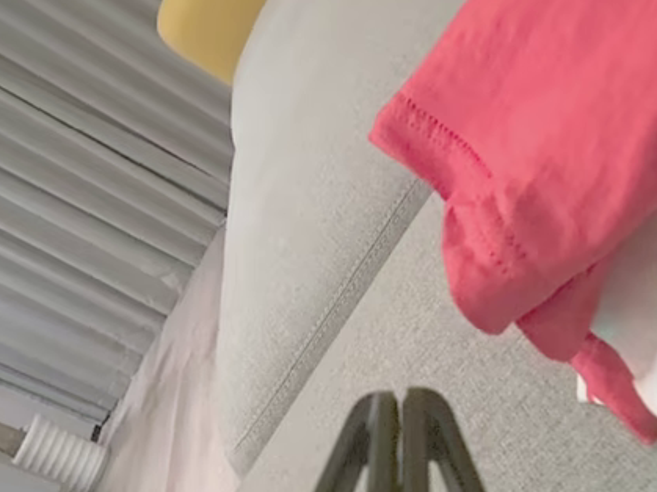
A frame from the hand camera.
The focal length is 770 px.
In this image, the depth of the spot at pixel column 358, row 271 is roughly 0.6 m.
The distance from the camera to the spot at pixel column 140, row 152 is 3.7 m.
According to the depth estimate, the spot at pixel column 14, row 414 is 3.9 m from the camera.
